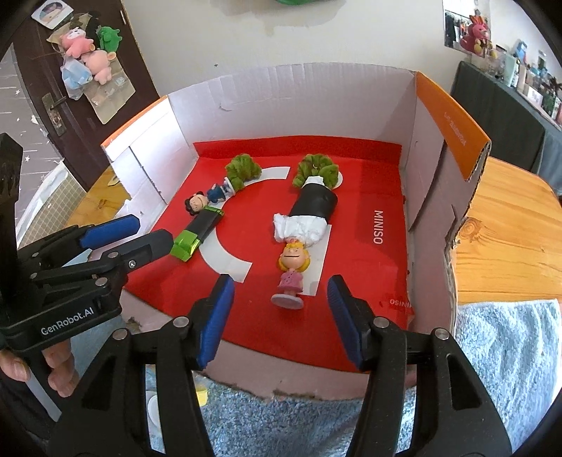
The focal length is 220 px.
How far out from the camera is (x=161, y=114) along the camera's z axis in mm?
206

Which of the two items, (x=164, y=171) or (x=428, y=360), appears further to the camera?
(x=164, y=171)

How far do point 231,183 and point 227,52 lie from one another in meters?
1.129

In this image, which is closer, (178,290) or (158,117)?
(178,290)

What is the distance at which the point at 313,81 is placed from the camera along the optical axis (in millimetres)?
167

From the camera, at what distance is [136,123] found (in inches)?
6.91

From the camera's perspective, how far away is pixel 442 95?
0.083 metres

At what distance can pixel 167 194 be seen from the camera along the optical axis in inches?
9.46

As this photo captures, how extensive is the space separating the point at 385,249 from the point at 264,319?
0.102m

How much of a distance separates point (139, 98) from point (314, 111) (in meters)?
1.449

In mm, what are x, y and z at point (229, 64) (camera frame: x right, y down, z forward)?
(-274, -882, 939)

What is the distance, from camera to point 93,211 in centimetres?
30.0

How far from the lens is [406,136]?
0.171 meters

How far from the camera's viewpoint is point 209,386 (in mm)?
114

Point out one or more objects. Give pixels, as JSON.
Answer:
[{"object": "wooden table", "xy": [499, 225]}, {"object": "pale blue fluffy cloth", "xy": [506, 355]}]

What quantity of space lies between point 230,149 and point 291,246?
16.3 cm

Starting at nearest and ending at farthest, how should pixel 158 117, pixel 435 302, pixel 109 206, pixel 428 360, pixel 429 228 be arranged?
pixel 428 360 < pixel 435 302 < pixel 429 228 < pixel 158 117 < pixel 109 206

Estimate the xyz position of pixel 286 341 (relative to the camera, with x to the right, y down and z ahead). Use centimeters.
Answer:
(0.4, 7.4, 12.3)
